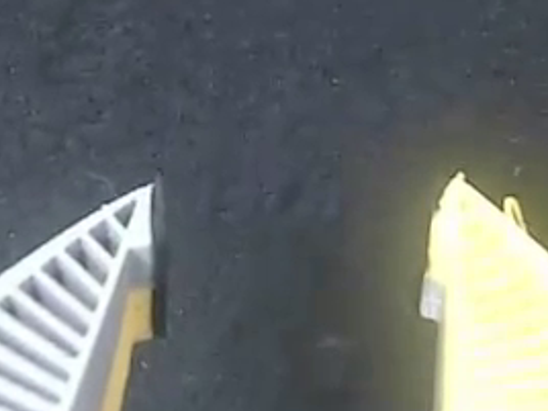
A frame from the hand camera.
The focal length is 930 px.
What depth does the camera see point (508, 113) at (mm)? The depth is 210mm.
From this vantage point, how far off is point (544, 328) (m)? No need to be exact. Somewhere near 0.09m.
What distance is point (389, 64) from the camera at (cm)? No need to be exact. Close to 21cm.
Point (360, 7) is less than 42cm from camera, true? Yes
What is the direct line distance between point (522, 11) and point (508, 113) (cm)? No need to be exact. It comes to 3cm.
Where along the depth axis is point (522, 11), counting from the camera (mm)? Estimated at 222mm.
